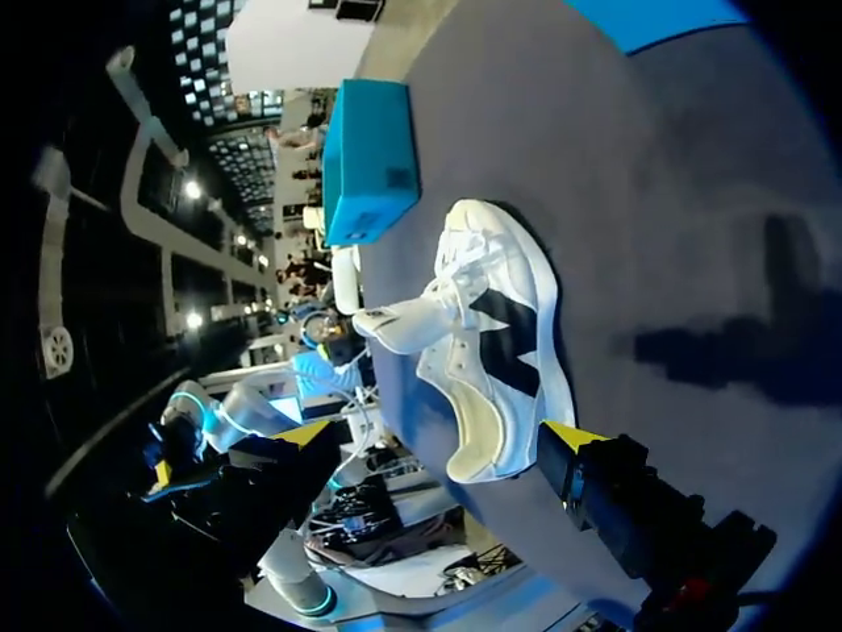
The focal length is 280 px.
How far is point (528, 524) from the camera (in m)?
0.320
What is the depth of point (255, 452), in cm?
6.6
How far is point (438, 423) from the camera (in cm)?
55.6
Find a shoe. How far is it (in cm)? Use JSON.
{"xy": [480, 321], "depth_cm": 23.2}
